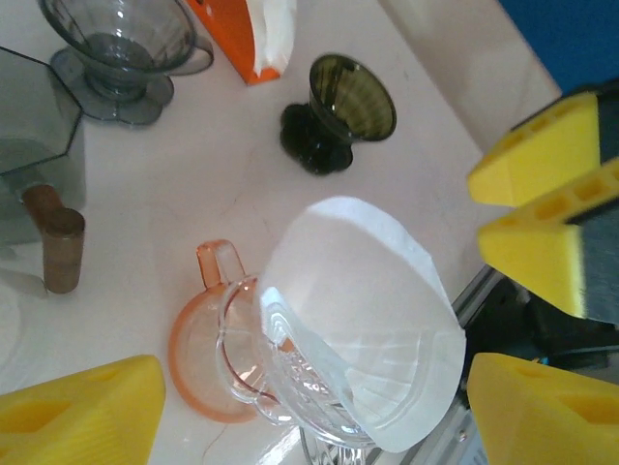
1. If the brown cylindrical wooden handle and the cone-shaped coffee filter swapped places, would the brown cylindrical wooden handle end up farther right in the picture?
Yes
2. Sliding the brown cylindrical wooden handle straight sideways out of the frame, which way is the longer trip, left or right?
Right
